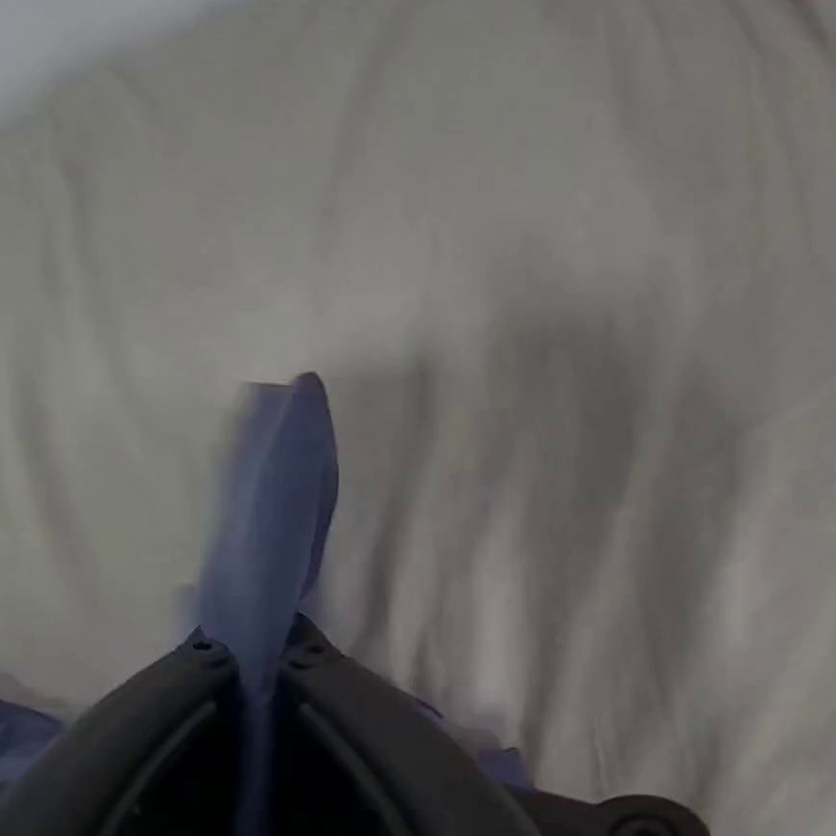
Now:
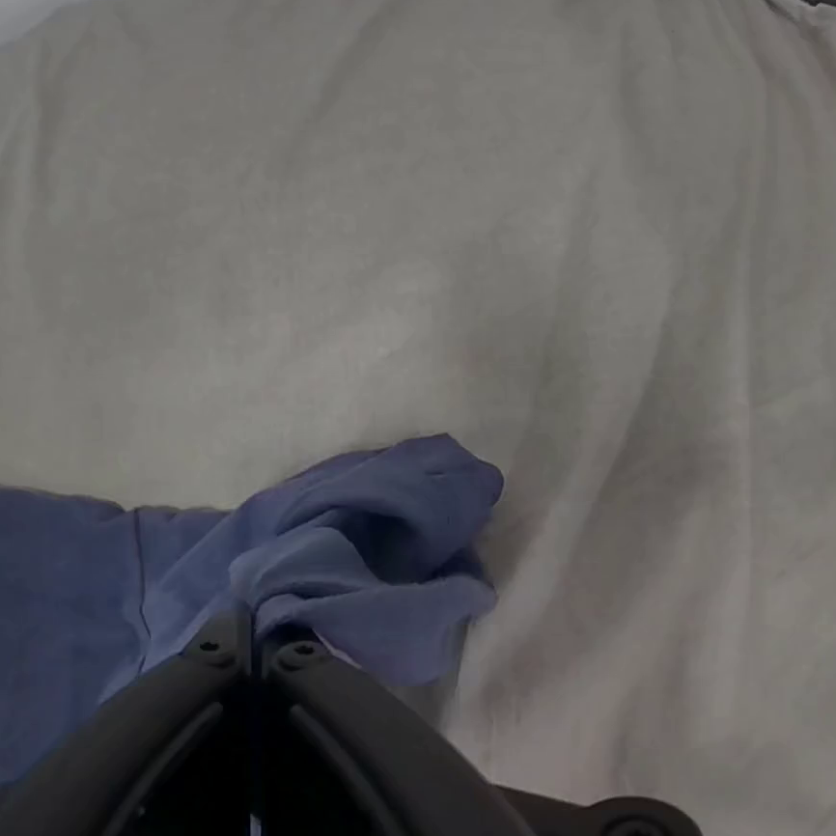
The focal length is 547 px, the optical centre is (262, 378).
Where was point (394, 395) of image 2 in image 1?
[458, 425]
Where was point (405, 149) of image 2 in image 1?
[429, 182]
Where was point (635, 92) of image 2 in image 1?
[633, 85]
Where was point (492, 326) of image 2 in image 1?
[537, 347]
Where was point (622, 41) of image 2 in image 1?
[612, 33]
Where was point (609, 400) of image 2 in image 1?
[651, 399]
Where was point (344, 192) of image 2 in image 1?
[380, 235]
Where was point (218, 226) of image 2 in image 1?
[268, 284]
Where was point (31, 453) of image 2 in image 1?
[131, 521]
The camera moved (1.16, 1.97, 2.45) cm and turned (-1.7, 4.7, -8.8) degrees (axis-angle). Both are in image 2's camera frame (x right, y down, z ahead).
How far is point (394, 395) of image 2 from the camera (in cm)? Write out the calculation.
Match in image 1: (458, 425)
Lens distortion: too large to triangulate
Depth: about 23.4 cm
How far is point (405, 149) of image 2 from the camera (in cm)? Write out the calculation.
Match in image 1: (429, 182)
Lens distortion: too large to triangulate
Depth: about 30.9 cm
